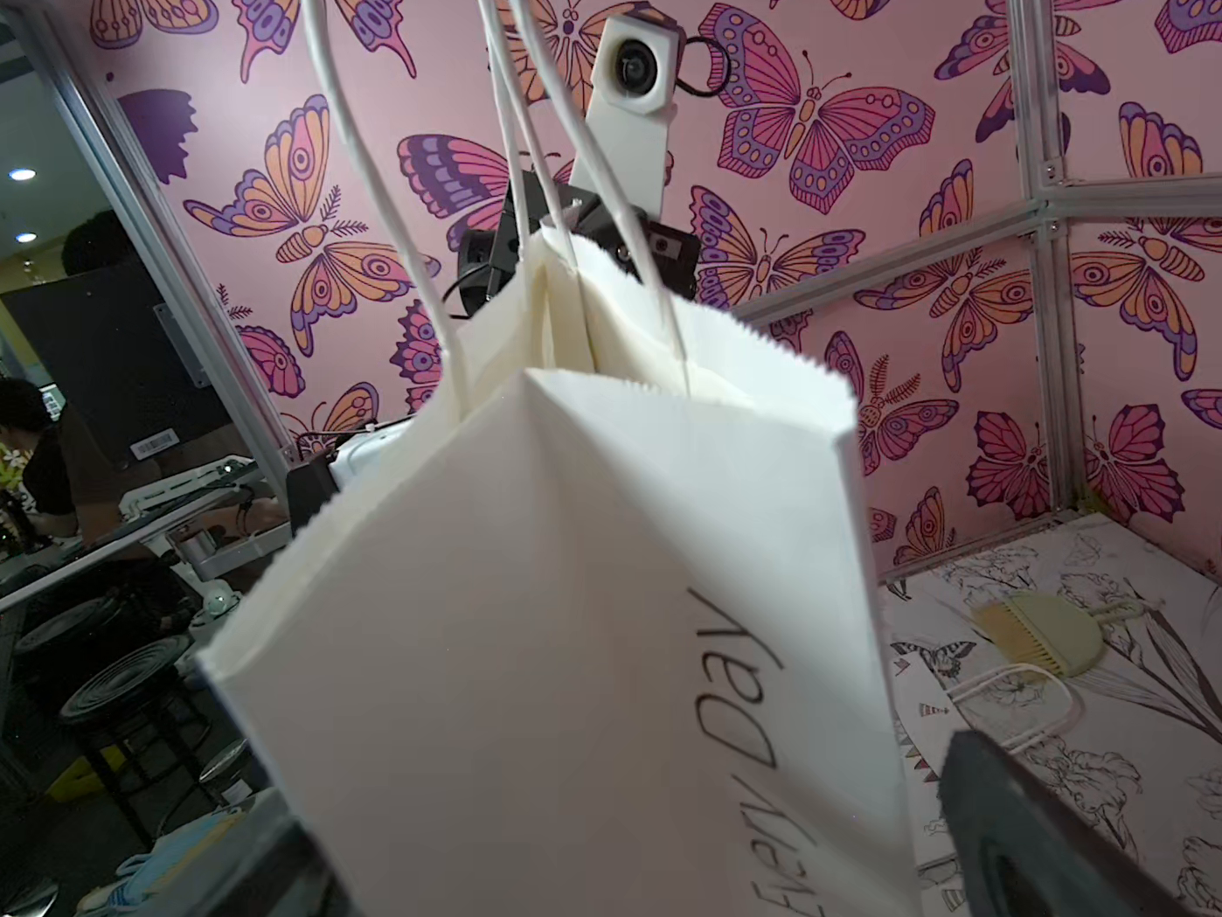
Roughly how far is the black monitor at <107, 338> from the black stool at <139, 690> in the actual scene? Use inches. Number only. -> 53.8
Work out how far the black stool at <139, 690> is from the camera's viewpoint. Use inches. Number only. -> 63.6
